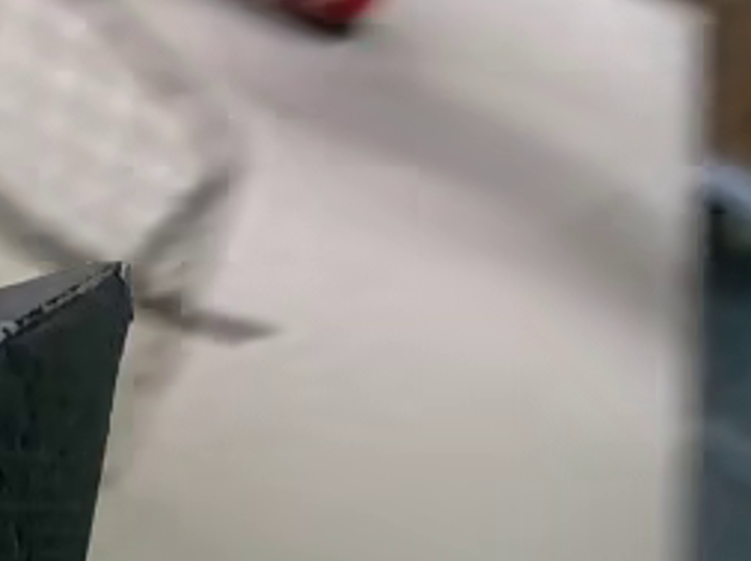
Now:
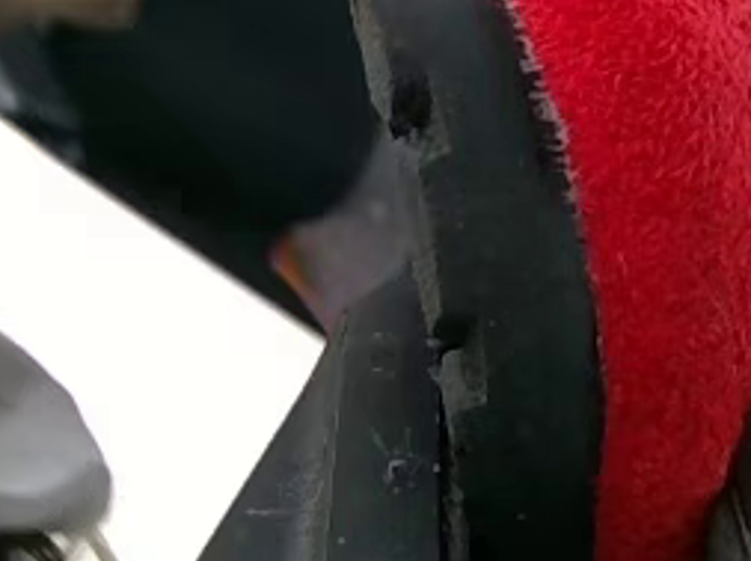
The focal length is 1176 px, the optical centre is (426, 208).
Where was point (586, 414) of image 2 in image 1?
moved
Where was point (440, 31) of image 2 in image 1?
moved
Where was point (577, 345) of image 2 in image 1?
moved
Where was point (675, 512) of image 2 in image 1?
on the gripper
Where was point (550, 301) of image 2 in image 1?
moved
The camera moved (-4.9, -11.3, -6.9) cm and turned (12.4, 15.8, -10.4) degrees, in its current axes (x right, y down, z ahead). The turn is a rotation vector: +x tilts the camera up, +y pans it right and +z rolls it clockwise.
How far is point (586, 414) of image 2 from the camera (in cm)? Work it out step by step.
Same point in image 1: it moved, so can't triangulate
Estimated depth ≈ 6.5 cm
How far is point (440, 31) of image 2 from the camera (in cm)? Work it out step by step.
Same point in image 1: it moved, so can't triangulate
Estimated depth ≈ 7.3 cm
